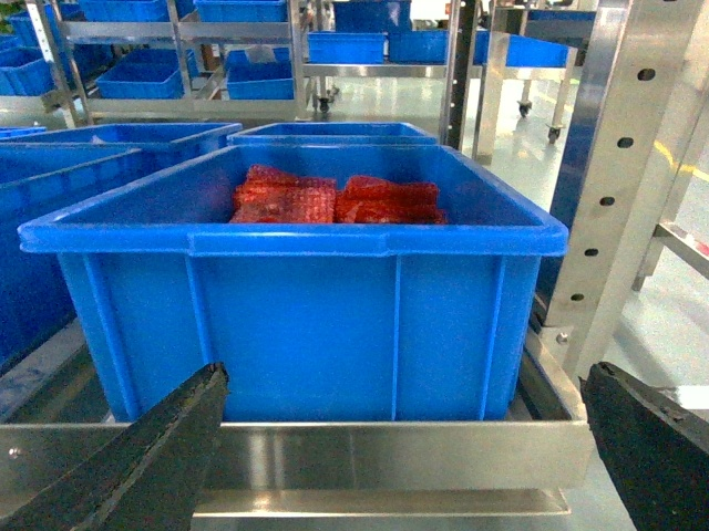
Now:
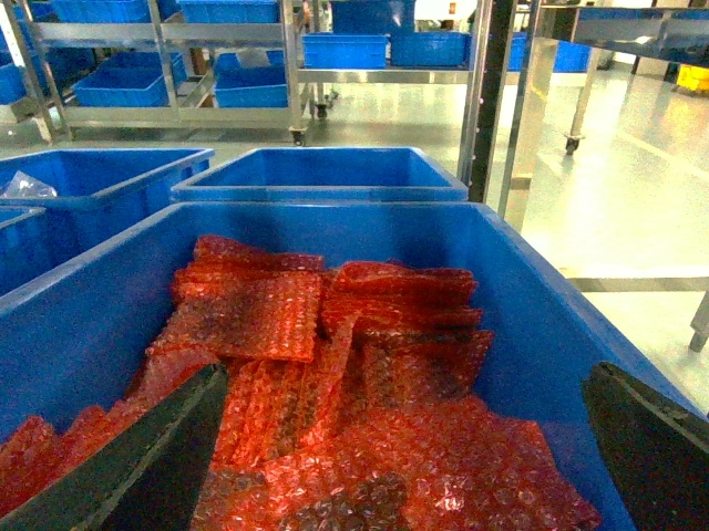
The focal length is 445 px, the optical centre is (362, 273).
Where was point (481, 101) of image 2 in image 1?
[454, 80]
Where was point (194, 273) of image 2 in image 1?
[248, 188]
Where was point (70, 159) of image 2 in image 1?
[124, 131]
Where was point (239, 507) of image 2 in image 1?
hidden
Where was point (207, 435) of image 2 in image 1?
on the gripper
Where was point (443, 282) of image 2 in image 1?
[417, 189]
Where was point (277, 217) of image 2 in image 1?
[304, 154]
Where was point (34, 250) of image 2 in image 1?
[136, 175]
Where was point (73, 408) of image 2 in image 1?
hidden
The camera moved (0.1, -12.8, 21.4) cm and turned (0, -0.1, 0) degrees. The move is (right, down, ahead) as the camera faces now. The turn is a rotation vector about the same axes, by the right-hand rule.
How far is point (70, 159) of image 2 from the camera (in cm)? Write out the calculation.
Same point in image 1: (124, 131)
Lens distortion: small
Corrected for the turn = (124, 131) rotated by (0, 0.1, 0) degrees = (125, 131)
Parallax in x = 125 - 70 = 55 px
Pixels from centre = 125 - 362 = -237 px
Depth = (focal length * move right - pixels from centre * move ahead) / parallax = (445 * 0.1 - (-237) * 21.4) / 55 = (44.5 - (-5071.8)) / 55 = 5116.3 / 55 = 93.0 cm
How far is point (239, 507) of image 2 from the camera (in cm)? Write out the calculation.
Same point in image 1: hidden, so can't triangulate
Depth by eye ~ 22.0 cm
